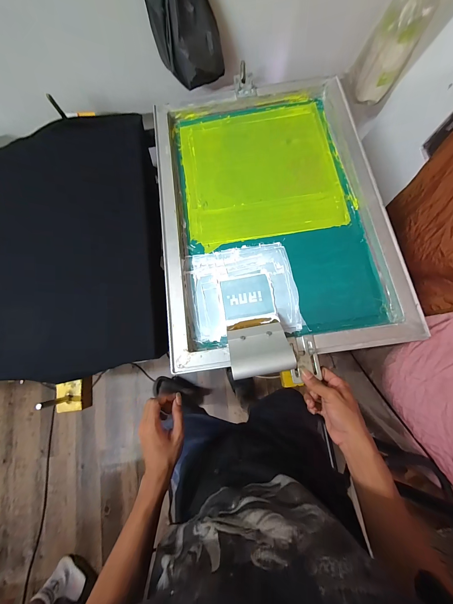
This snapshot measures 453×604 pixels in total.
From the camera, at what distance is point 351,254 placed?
48.9 cm

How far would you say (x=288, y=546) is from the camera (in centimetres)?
22.2

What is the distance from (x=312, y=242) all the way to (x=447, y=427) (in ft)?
1.38

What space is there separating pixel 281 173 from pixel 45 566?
78.33 inches

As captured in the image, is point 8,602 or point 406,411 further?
point 8,602

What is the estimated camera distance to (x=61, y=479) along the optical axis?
1249 millimetres

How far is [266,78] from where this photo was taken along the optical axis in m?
0.71

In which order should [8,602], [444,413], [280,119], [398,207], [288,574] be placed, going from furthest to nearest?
[8,602]
[398,207]
[280,119]
[444,413]
[288,574]

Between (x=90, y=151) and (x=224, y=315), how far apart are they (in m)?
0.73

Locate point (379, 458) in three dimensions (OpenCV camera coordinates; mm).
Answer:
(208, 212, 320)

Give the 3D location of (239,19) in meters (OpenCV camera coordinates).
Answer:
(0.035, -0.746, 0.621)

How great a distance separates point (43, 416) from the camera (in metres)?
1.26

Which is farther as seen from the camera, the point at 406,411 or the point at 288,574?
the point at 406,411

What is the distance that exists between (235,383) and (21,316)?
90.1cm

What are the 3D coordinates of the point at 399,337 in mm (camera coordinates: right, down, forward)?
(303, 62, 411)

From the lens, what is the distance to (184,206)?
0.55 metres

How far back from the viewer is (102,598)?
0.30m

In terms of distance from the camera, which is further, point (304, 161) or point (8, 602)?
point (8, 602)

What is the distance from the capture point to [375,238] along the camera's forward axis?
1.559 ft

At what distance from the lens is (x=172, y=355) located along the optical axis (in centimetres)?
43.6

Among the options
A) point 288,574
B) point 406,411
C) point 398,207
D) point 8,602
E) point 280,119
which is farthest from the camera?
point 8,602

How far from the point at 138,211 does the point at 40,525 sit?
5.440 ft

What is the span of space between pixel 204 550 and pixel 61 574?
4.813 ft
